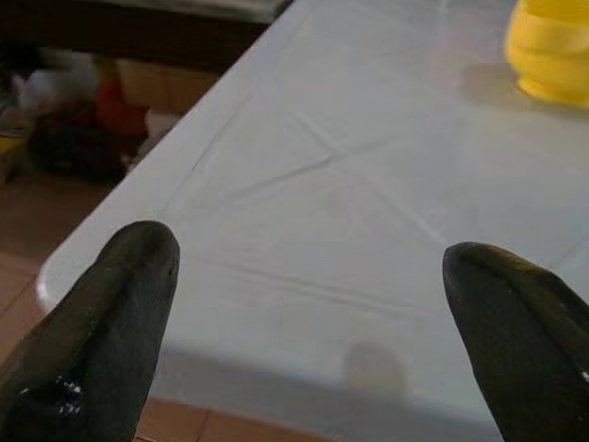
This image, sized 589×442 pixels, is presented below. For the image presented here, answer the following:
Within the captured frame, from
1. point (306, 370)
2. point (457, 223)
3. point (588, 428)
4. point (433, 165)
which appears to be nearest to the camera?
point (588, 428)

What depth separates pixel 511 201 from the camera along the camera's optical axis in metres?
0.206

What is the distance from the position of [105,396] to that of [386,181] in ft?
0.565

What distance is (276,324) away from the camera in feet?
0.447

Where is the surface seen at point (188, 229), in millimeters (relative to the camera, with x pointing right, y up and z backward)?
(-44, -3, -169)

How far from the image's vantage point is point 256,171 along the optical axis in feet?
0.678

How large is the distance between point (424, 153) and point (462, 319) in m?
0.159

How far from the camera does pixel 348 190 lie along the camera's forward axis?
20.1 cm

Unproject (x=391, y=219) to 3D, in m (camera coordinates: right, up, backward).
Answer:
(0.043, 0.000, -0.185)

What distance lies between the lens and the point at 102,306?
0.065m

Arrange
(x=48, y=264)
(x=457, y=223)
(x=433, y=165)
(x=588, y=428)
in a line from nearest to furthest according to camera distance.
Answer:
(x=588, y=428)
(x=48, y=264)
(x=457, y=223)
(x=433, y=165)

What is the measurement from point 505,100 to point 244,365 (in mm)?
281

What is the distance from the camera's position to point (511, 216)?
0.196m

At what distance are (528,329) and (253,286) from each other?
95mm

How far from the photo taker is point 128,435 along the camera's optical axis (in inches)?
2.85

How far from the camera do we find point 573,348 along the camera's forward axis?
0.062 metres

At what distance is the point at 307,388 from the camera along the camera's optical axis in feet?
0.405

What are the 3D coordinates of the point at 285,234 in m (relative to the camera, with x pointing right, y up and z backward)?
(-0.004, -0.006, -0.172)

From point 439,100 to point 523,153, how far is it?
0.078m

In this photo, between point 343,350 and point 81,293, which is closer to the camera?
point 81,293

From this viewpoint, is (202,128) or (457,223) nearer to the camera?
(457,223)

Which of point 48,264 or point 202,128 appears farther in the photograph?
point 202,128

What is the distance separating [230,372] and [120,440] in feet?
0.197
